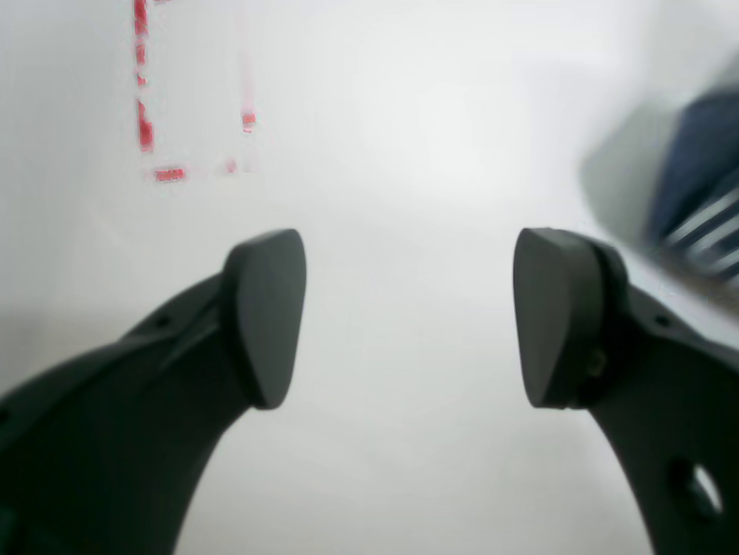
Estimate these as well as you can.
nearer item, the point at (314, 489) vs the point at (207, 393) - The point at (207, 393)
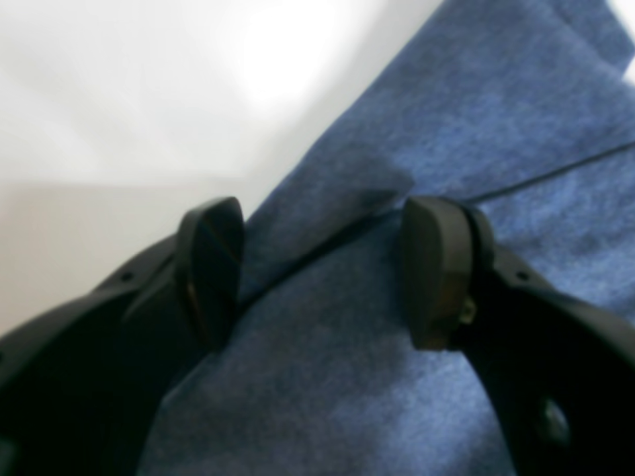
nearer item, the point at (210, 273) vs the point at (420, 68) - The point at (210, 273)
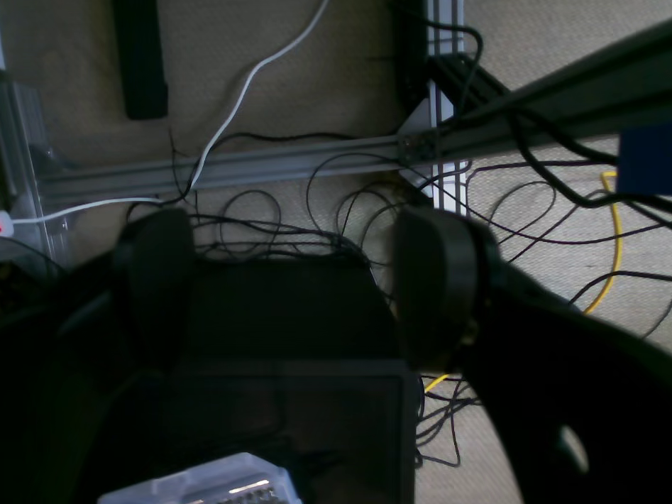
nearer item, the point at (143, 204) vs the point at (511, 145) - The point at (511, 145)
